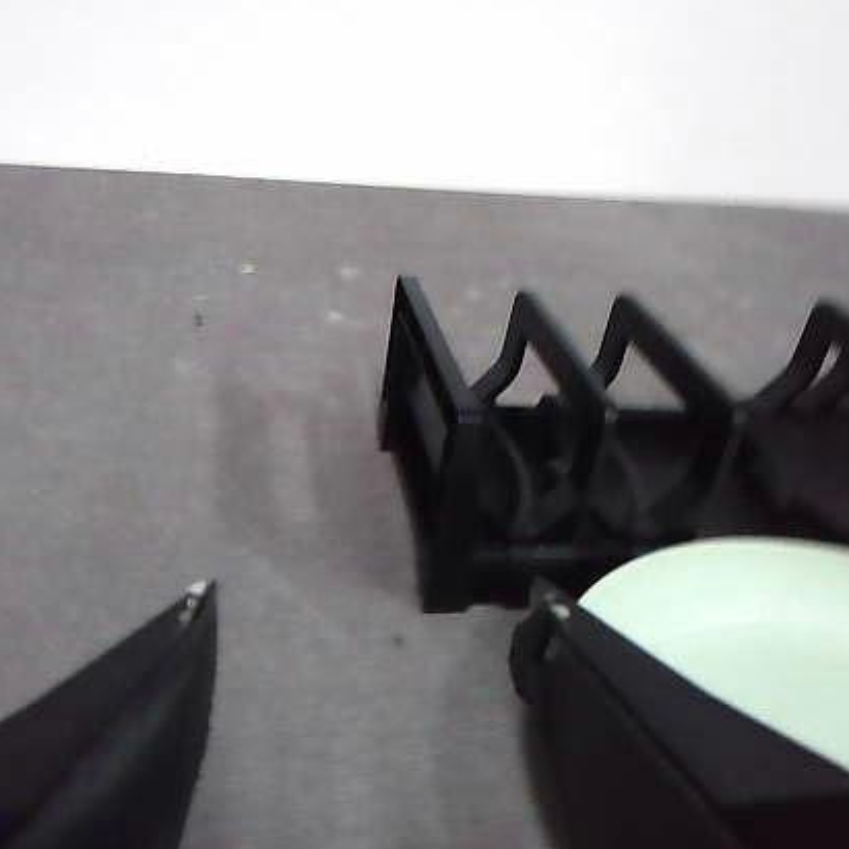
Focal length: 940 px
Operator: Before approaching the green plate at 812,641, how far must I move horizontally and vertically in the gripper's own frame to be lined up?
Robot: The alignment correction needed for the green plate at 812,641 in the gripper frame is 15.3 cm to the right and 11.4 cm down.
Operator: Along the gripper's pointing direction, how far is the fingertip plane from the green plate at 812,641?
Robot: The axial distance from the jaws to the green plate at 812,641 is 16.6 cm.
